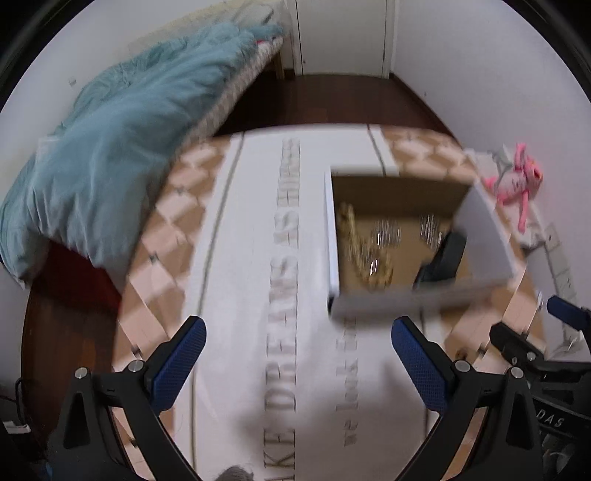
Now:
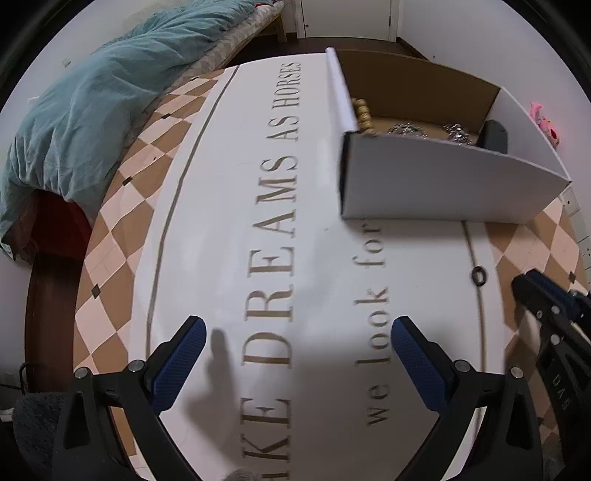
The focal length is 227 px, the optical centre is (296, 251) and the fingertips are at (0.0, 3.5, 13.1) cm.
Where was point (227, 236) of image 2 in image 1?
[249, 324]
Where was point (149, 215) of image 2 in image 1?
[181, 297]
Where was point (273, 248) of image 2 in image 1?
[282, 335]
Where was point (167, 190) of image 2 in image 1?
[195, 278]
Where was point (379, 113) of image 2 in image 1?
[364, 211]
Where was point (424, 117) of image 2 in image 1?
[402, 213]
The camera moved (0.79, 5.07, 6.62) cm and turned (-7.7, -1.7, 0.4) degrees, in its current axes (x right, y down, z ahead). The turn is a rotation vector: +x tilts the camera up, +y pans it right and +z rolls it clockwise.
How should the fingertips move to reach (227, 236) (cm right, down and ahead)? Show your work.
Match in image 1: (249, 324)
Lens distortion: too large to triangulate
Depth by eye ≈ 14.4 cm
Right of the camera ≈ -4.6 cm
Down from the camera ≈ -1.0 cm
From the fingertips = (right, down, depth) - fingertips = (-4.6, -1.0, 14.4) - (0.0, 3.5, 13.1) = (-4.6, -4.5, 1.3) cm
Would closing now pinch that exact spot? no
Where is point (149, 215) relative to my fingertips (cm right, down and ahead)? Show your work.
Match in image 1: (181, 297)
Lens distortion: too large to triangulate
Depth by eye ≈ 16.1 cm
Right of the camera ≈ -12.5 cm
Down from the camera ≈ -3.0 cm
From the fingertips = (right, down, depth) - fingertips = (-12.5, -3.0, 16.1) - (0.0, 3.5, 13.1) = (-12.5, -6.5, 3.0) cm
Would closing now pinch that exact spot? no
